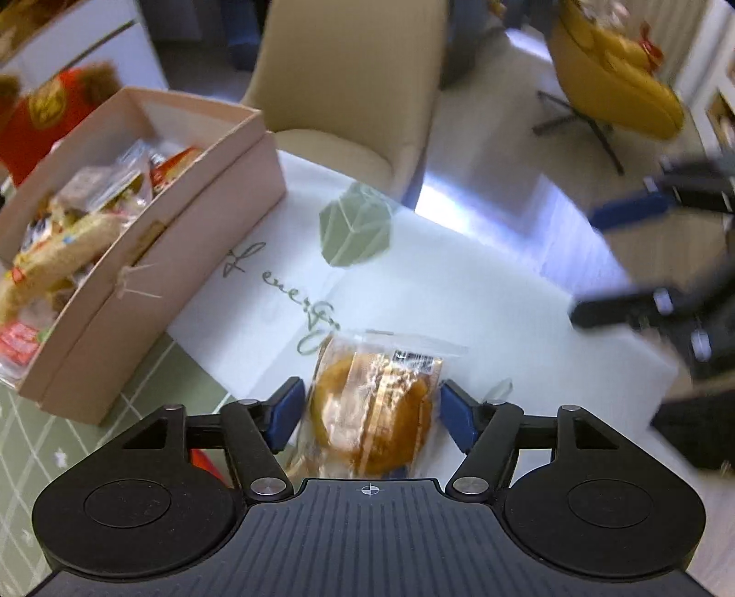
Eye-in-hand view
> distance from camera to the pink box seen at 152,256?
Approx. 5.6 in.
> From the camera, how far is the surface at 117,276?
Approx. 5.1 in.
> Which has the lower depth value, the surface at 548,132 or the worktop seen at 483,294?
The worktop seen at 483,294.
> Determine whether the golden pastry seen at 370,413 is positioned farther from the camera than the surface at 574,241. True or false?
False.
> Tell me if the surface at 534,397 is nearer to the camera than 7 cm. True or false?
False.
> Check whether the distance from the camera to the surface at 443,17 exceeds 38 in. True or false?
False.
